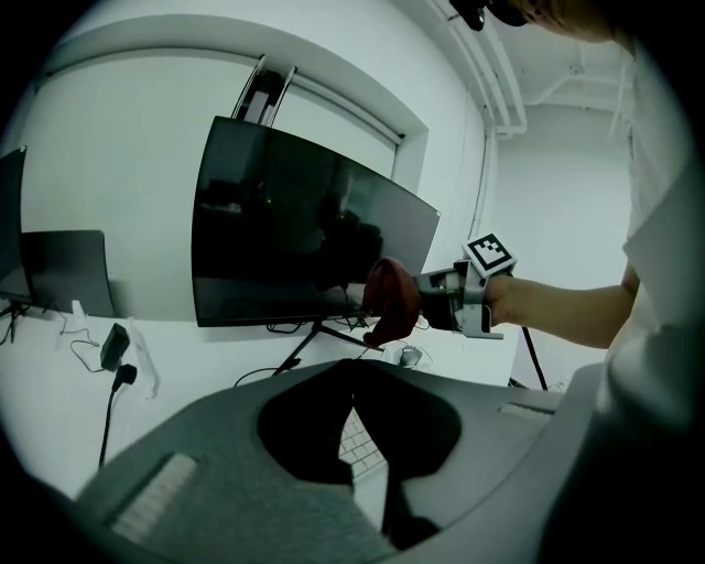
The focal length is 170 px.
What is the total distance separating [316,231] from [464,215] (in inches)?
59.76

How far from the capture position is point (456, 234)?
1.268 meters

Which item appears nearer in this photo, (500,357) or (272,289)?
(272,289)

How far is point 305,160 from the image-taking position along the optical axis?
0.247 metres

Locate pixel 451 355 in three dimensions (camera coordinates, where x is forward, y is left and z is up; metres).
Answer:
(0.543, -0.372, -0.289)

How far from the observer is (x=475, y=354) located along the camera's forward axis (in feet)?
1.886

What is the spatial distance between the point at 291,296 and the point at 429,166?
0.982 meters

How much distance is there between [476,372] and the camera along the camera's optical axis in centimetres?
45.9

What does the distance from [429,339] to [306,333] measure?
480 mm

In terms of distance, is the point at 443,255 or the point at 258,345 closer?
the point at 258,345

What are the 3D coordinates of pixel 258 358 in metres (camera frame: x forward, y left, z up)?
(0.341, 0.223, -0.189)

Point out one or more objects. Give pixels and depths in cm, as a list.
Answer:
- monitor (296,231): 29.0 cm

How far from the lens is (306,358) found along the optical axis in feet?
1.283

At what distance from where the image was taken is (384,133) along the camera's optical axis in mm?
769

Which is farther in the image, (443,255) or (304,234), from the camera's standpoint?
(443,255)

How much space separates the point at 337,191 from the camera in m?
0.300

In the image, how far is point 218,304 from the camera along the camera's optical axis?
0.256m

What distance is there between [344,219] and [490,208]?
6.576 feet
